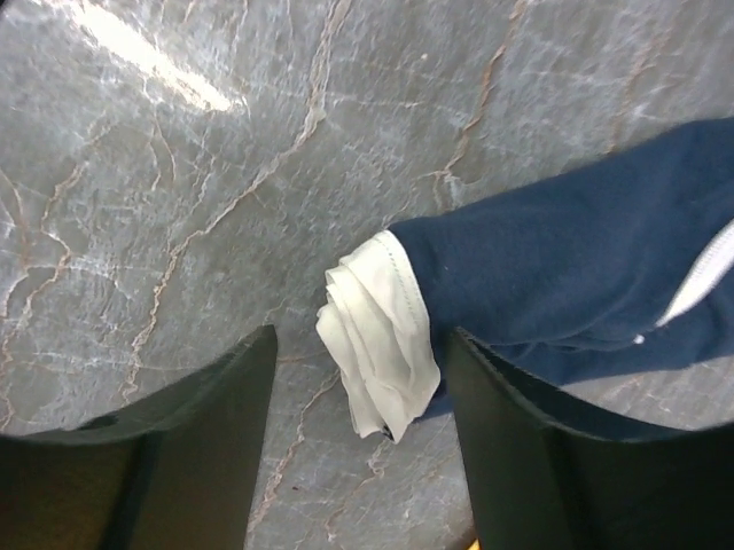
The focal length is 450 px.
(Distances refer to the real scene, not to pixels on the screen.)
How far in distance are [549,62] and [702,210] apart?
0.225ft

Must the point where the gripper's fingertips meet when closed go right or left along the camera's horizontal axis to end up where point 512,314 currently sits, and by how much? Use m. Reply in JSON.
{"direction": "right", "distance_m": 0.047}

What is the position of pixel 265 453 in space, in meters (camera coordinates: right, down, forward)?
(-0.041, 0.073, 0.184)

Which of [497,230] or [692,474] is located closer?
[692,474]

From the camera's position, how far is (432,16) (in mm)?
122

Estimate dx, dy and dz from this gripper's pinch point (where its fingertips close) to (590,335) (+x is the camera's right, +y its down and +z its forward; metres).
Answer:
(0.077, -0.001, 0.000)

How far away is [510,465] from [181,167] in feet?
0.373

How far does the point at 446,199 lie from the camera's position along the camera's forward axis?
14.7cm

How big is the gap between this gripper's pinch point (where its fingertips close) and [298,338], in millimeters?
25

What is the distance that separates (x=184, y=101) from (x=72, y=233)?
52 millimetres

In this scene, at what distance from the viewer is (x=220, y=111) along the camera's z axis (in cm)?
12.4

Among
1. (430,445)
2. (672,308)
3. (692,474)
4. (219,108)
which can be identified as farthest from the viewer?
(430,445)

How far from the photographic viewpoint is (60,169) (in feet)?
0.406

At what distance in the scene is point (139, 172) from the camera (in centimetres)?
12.7

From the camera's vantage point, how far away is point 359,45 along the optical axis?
122mm

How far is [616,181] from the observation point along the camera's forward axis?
13.6cm

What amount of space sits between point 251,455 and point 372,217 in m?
0.078

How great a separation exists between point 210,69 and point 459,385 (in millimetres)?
109

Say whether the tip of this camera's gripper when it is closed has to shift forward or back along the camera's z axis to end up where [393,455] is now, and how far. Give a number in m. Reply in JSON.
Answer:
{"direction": "forward", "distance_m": 0.048}

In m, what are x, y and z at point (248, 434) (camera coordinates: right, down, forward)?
(-0.029, 0.039, 0.111)

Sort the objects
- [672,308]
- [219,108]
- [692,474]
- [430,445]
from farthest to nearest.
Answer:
[430,445], [672,308], [219,108], [692,474]

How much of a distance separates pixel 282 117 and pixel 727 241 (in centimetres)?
14.8

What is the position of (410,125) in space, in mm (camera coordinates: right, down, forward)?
(13, -45, 134)

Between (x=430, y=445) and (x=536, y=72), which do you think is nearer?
(x=536, y=72)

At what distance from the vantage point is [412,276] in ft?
0.425

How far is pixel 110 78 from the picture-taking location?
116 millimetres

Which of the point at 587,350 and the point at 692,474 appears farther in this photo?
the point at 587,350
